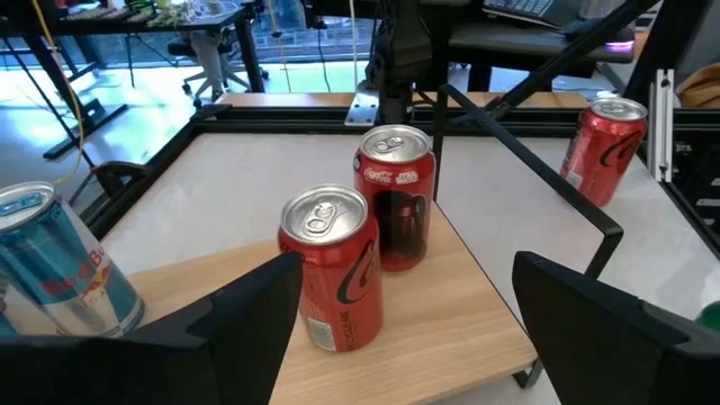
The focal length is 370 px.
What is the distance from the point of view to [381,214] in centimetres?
29.1

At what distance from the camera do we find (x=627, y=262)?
0.386 meters

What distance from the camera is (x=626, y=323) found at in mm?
63

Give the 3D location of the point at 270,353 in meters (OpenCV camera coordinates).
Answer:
(-0.021, 0.034, 0.083)

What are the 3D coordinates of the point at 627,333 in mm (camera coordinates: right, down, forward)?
(46, 22, 63)

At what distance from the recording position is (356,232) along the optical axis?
20.8 cm

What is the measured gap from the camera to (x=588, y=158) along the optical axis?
1.372 ft

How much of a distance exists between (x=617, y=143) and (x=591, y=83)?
0.428m

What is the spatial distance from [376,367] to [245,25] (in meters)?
2.177

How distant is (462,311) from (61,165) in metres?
2.770

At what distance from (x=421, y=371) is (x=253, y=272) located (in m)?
0.212

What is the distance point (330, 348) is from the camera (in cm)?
26.5

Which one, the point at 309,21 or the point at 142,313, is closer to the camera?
the point at 142,313

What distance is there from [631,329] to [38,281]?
1.024ft

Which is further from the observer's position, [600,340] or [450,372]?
[450,372]

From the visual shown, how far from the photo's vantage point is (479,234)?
0.434 metres

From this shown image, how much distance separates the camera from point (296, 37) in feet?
9.782

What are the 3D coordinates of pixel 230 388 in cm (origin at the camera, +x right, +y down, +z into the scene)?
(-2.4, 3.3, 6.6)

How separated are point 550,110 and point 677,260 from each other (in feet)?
1.058

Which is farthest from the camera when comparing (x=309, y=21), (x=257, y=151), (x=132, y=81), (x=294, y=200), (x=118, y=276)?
(x=132, y=81)

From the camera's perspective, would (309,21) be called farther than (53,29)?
No

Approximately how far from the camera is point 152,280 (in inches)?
13.64

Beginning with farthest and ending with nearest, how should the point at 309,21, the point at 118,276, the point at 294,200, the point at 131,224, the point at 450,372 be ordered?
the point at 309,21 → the point at 131,224 → the point at 118,276 → the point at 450,372 → the point at 294,200
